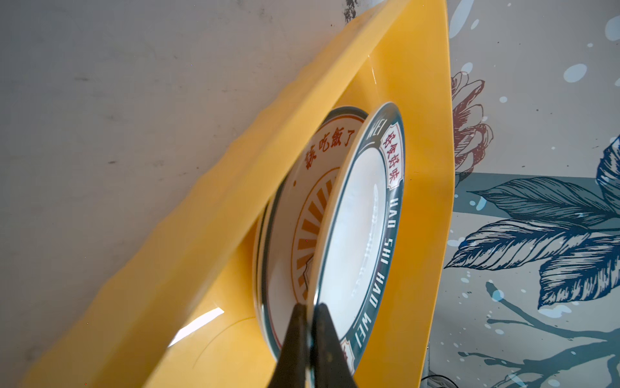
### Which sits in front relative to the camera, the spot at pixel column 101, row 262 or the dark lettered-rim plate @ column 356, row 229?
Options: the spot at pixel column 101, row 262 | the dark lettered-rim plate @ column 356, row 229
the spot at pixel column 101, row 262

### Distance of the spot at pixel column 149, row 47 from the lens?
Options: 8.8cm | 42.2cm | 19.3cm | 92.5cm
8.8cm

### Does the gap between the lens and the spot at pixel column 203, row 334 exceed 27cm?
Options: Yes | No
No

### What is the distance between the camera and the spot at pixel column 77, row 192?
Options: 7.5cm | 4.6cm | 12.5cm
7.5cm

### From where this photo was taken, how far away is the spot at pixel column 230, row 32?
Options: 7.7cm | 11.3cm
11.3cm

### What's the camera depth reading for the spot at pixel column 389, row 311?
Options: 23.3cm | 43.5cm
23.3cm

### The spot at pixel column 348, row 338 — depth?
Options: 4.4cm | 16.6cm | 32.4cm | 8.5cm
16.6cm

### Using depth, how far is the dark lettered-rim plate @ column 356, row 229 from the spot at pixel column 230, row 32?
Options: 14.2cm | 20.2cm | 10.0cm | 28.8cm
14.2cm

